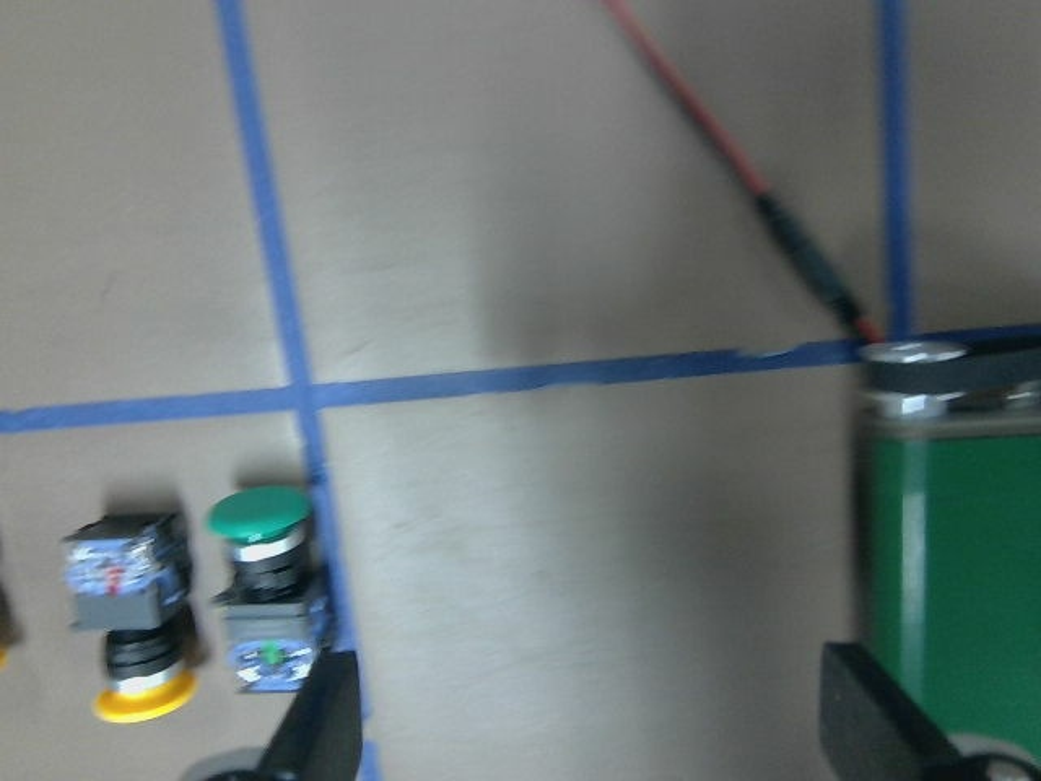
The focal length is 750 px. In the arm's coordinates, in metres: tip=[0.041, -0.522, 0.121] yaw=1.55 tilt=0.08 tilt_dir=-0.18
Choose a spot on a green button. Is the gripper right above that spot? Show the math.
Green button: at (254, 516)
Spot straight below the gripper: (563, 477)
Offset right in the picture ≈ -0.117 m
Offset up in the picture ≈ -0.010 m
Picture right, in the arm's axes = (cos(yaw), sin(yaw)) = (cos(1.55), sin(1.55)) = (0.021, 1.000)
Picture up, in the arm's axes = (-sin(yaw), cos(yaw)) = (-1.000, 0.021)
Move = offset right * picture right + offset up * picture up = -0.117 * (0.021, 1.000) + (-0.010) * (-1.000, 0.021) = (0.008, -0.117) m
Goal = tip + move = (0.041, -0.522) + (0.008, -0.117) = (0.049, -0.639) m
Distance to move = sqrt(0.008^2 + (-0.117)^2) = 0.117 m
Lined up (within 0.02 m)? 0.117 >= 0.02, so no
